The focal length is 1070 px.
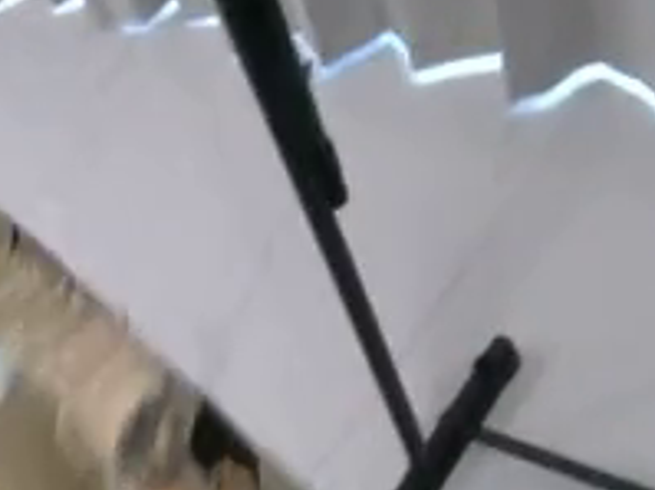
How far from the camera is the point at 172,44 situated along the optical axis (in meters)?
2.002

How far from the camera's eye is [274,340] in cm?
146.9

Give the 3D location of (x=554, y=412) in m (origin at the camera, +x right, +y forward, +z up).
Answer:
(0.263, 1.270, -0.199)

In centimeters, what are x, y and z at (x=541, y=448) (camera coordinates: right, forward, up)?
(24.2, 123.5, -23.6)

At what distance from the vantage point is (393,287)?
1.471m

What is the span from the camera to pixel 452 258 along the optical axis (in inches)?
58.04

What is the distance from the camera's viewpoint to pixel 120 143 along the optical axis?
1862 mm

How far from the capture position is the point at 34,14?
223.3 centimetres

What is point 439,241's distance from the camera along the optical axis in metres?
1.502

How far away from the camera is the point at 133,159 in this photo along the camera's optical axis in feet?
5.989

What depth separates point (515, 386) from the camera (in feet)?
4.299

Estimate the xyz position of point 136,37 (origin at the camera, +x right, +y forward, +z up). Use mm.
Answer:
(-368, 2060, 390)

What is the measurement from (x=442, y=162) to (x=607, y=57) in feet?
0.860
